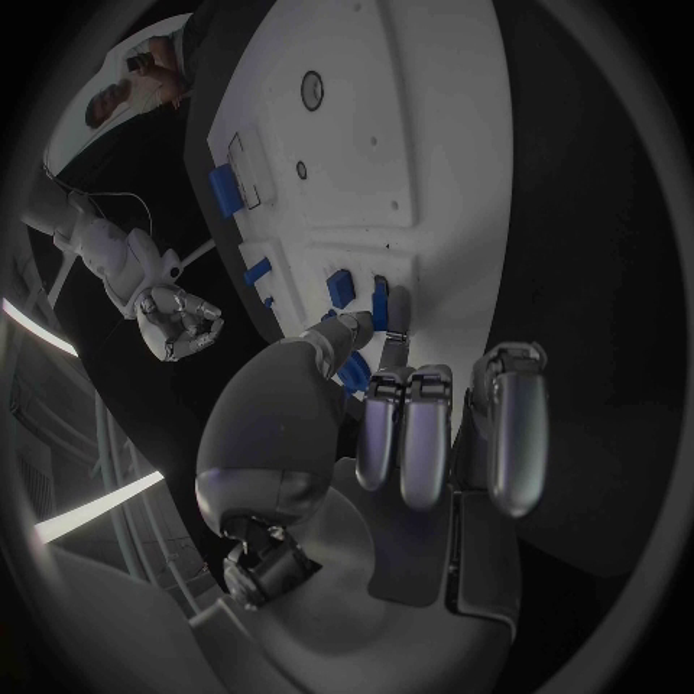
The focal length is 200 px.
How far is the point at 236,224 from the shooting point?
1.031 ft

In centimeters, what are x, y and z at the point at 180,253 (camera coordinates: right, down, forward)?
(-105.8, -47.1, 89.0)

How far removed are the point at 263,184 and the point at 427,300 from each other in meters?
0.182

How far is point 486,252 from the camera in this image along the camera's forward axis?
8.4 centimetres

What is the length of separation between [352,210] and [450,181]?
66 mm

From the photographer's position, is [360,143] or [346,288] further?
[346,288]

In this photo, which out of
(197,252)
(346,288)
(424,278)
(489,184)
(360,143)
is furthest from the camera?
(197,252)

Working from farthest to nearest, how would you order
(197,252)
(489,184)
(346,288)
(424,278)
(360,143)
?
(197,252)
(346,288)
(424,278)
(360,143)
(489,184)

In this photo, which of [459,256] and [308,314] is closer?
[459,256]

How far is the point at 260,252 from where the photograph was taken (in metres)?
0.249

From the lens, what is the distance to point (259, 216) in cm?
22.4

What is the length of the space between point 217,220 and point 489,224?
0.549 meters

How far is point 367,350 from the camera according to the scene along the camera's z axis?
0.217m

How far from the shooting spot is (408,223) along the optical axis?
99 millimetres

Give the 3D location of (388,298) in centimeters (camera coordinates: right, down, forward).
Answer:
(2.7, -2.8, 13.4)

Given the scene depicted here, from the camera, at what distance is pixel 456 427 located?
6.91 inches

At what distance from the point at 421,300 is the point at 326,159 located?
103 mm

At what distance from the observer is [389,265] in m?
0.125

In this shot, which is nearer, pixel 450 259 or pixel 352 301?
pixel 450 259

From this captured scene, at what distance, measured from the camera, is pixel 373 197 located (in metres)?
0.103

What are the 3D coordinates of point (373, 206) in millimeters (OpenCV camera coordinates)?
(14, -70, 107)

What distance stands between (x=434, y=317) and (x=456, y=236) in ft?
0.168
